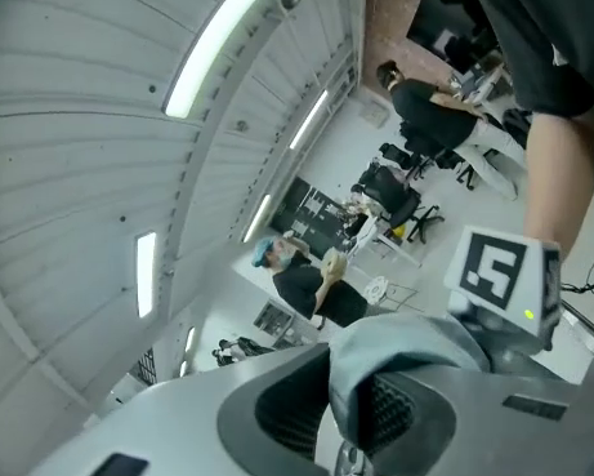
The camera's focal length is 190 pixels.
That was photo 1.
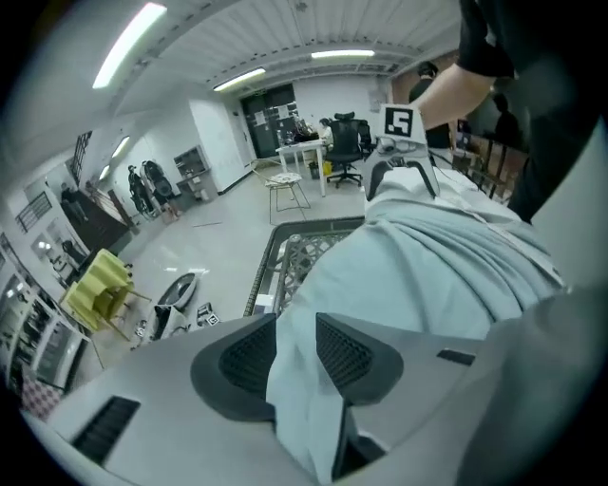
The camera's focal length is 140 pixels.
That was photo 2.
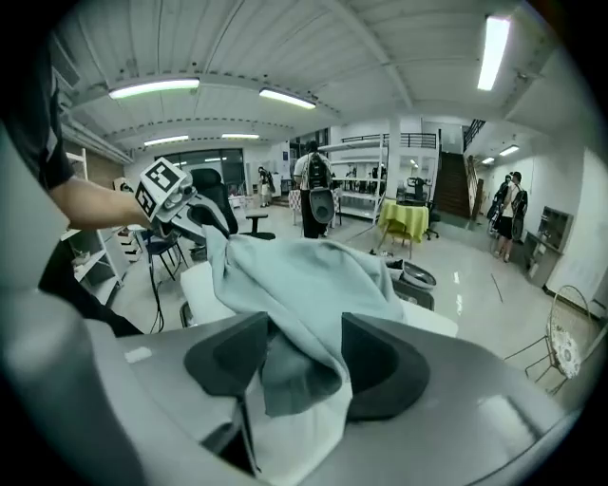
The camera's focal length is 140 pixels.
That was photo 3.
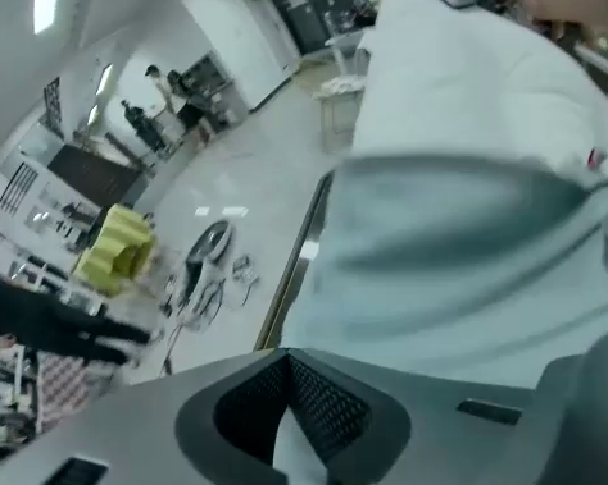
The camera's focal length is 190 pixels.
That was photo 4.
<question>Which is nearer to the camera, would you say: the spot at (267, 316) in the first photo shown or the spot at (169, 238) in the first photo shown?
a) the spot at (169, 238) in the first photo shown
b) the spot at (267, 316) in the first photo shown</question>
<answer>a</answer>
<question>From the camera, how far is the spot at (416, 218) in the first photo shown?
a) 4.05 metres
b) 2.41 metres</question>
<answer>b</answer>
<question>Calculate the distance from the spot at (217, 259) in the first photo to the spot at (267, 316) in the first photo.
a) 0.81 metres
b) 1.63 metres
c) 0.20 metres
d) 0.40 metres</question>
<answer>b</answer>
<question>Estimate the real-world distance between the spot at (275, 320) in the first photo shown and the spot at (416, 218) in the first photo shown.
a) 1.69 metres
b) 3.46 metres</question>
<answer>b</answer>
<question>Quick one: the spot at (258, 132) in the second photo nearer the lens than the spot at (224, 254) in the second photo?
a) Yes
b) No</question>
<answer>b</answer>
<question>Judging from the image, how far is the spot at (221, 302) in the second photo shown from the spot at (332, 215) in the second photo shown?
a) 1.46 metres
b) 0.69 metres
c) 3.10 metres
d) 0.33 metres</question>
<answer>a</answer>
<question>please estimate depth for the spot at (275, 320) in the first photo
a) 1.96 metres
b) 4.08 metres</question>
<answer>b</answer>
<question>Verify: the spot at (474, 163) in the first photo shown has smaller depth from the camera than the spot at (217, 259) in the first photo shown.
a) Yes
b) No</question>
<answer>a</answer>
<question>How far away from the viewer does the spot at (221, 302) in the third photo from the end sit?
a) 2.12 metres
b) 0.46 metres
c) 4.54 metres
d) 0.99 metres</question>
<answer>d</answer>
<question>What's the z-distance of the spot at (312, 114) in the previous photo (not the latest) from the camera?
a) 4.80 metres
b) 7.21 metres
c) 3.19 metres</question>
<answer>c</answer>
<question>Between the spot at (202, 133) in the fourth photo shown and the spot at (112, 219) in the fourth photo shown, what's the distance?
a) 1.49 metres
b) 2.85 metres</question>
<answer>b</answer>
